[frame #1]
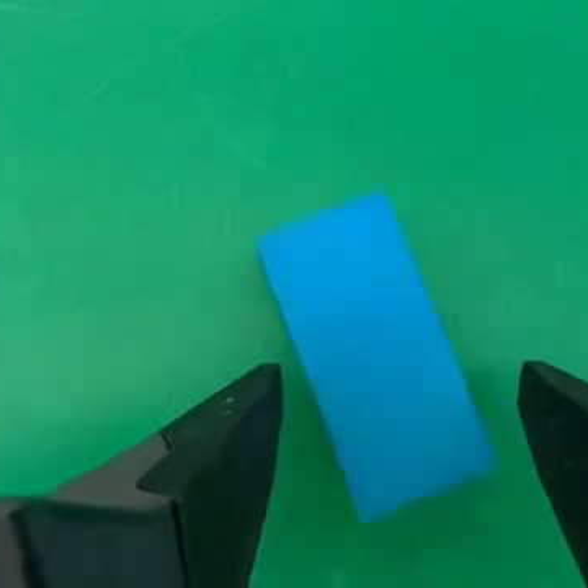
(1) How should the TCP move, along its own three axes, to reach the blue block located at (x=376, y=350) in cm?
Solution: 0.5 centimeters left; 1.1 centimeters up; 0.3 centimeters back.
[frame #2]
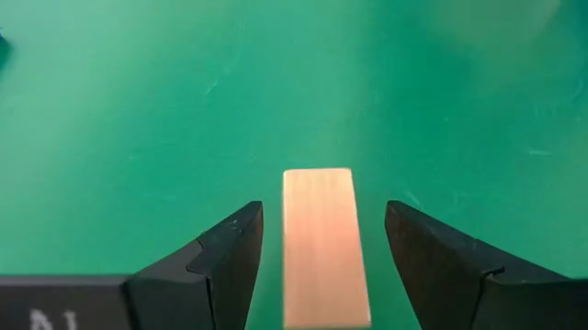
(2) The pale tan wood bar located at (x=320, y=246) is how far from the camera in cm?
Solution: Around 9.8 centimeters.
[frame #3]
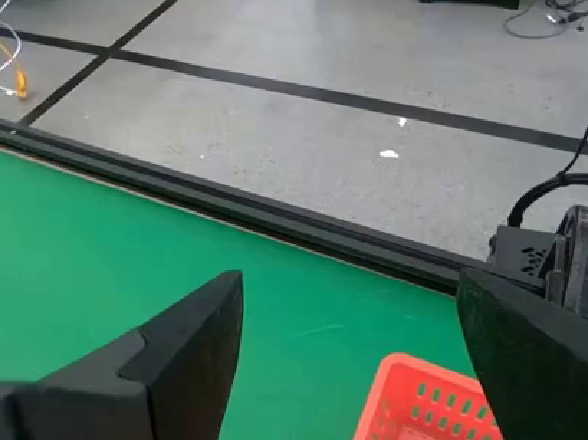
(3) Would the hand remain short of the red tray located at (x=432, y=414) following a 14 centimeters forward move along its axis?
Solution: No.
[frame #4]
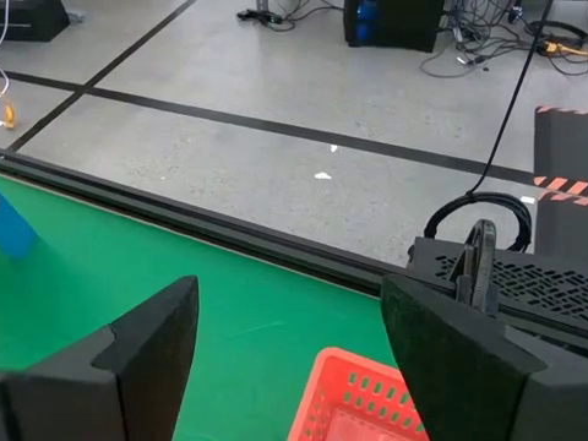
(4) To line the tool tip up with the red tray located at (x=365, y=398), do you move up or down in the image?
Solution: Down.
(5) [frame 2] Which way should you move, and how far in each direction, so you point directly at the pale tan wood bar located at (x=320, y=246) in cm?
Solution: 0.2 centimeters left; 0.3 centimeters down.
